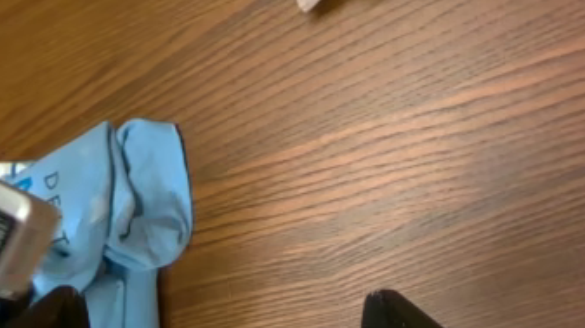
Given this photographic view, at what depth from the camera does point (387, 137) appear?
39.2cm

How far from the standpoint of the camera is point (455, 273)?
379mm

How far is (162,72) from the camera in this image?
0.437m

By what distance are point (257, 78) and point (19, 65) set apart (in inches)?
8.93

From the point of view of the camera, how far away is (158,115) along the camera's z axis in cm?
43.7

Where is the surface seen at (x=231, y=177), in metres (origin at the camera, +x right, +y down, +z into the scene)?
(-0.046, 0.010, 0.420)

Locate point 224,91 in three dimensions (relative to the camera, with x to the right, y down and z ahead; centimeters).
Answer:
(-5.2, -5.6, 42.3)

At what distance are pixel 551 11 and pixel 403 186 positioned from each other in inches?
5.67

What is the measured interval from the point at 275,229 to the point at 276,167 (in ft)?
0.146

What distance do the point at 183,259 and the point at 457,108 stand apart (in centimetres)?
22.4

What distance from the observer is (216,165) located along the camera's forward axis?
42.3 cm

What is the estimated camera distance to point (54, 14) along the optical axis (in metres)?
0.467

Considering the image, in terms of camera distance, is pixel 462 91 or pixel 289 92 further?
pixel 289 92

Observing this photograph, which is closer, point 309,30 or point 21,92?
point 309,30

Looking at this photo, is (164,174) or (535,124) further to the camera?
(164,174)

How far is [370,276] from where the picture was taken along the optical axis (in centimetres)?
39.2

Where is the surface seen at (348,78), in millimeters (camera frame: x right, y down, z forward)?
(38, -60, 400)

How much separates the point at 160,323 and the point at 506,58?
1.011ft

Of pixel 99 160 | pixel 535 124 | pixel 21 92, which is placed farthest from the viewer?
pixel 21 92

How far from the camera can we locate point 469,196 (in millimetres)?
378

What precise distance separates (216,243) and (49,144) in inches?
6.82

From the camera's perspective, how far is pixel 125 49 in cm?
44.6

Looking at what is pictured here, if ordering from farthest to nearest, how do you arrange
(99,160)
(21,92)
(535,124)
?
(21,92) > (99,160) > (535,124)
